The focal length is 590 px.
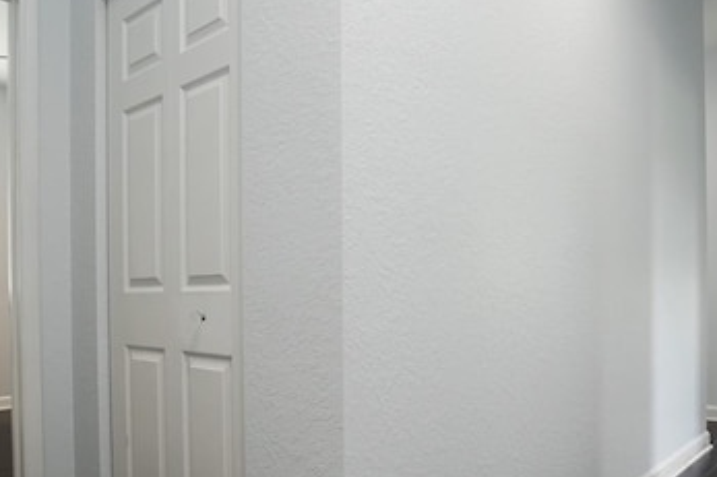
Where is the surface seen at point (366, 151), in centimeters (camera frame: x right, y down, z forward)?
(2, -21, 149)

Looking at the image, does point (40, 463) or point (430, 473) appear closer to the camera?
point (430, 473)

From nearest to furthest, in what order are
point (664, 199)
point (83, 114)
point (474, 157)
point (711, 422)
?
point (474, 157) → point (83, 114) → point (664, 199) → point (711, 422)

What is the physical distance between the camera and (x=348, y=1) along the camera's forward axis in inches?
57.8

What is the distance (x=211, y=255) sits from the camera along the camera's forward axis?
5.90 feet

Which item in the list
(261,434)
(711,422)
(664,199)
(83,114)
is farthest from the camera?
(711,422)

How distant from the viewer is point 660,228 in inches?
131

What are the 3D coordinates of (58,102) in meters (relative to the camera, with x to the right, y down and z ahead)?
(-1.20, -0.53, 2.40)

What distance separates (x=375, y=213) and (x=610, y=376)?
1.76 m

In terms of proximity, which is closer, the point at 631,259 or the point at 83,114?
the point at 83,114

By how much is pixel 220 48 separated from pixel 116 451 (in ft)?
4.87

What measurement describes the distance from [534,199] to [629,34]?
142cm

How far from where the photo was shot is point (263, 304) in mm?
1571

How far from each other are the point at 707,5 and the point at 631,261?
2530 millimetres

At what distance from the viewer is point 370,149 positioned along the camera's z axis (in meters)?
1.50

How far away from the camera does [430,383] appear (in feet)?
5.39

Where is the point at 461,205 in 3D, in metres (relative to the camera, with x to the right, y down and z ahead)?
(0.31, -0.09, 1.80)

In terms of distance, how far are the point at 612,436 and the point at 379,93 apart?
204 cm

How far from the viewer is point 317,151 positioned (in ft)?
4.81

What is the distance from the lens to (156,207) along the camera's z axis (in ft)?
6.66

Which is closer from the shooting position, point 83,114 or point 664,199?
point 83,114

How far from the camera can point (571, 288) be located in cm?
238

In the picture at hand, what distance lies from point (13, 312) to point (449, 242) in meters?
1.69
